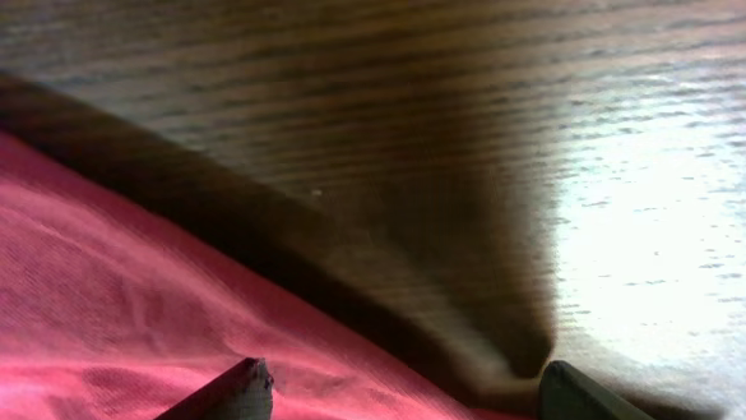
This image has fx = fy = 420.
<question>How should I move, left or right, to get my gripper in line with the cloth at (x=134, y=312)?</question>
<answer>left</answer>
